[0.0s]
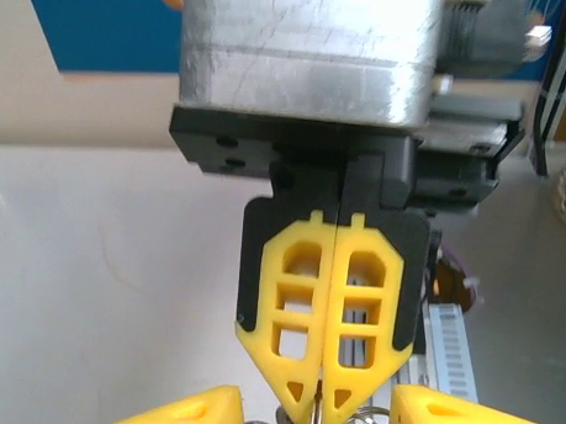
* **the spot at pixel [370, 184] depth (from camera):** 132 mm
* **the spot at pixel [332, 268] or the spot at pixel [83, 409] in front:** The spot at pixel [332, 268]
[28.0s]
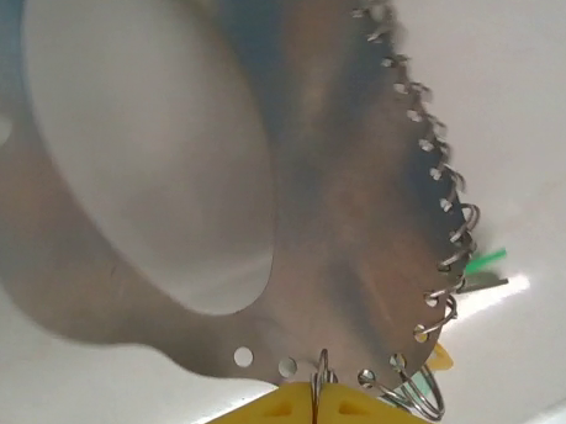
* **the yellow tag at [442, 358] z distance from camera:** 177 mm
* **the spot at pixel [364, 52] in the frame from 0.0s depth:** 76 mm
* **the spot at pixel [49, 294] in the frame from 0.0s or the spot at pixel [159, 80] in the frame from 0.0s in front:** The spot at pixel [49, 294] in the frame from 0.0s
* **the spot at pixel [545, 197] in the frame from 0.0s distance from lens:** 714 mm
